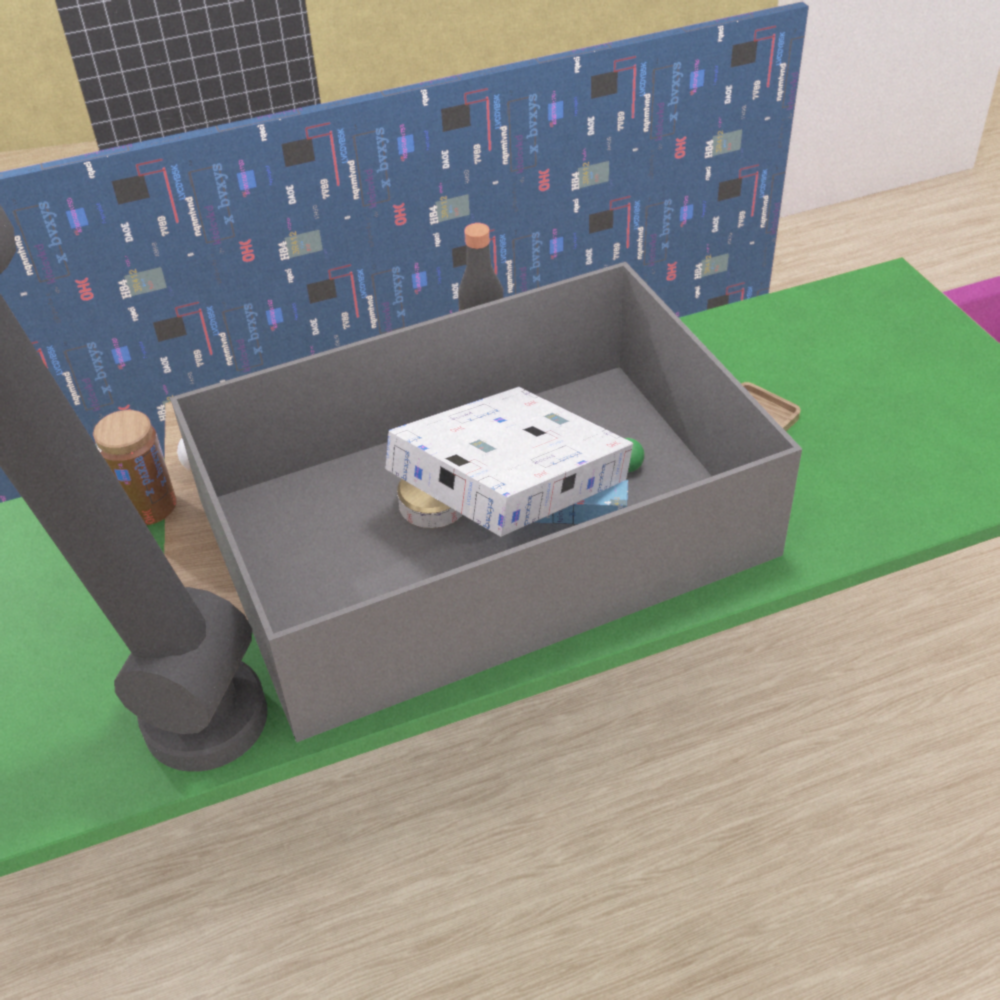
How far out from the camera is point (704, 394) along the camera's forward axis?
1496 millimetres

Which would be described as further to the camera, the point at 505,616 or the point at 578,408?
the point at 578,408

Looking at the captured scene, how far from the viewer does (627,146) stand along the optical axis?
1.993 metres

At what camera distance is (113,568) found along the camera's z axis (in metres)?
1.112

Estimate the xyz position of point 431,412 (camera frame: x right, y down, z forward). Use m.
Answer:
(-0.090, -0.115, 1.617)

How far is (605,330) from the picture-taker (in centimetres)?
165.3

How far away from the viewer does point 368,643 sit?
1.240 metres

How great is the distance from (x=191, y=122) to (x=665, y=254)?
108.0cm

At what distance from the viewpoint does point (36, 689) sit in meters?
1.359

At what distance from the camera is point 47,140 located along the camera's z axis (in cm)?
405.7

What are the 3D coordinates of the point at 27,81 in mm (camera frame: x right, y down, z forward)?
(-1496, -1325, 3912)

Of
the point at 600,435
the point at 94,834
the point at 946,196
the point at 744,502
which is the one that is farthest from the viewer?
the point at 946,196

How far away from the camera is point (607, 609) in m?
1.376

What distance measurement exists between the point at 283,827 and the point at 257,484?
91.8 cm

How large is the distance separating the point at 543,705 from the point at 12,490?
1054mm

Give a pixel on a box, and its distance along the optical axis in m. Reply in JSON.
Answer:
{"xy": [508, 459], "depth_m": 1.395}

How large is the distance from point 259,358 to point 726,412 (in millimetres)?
863

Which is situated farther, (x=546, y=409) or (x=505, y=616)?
(x=546, y=409)
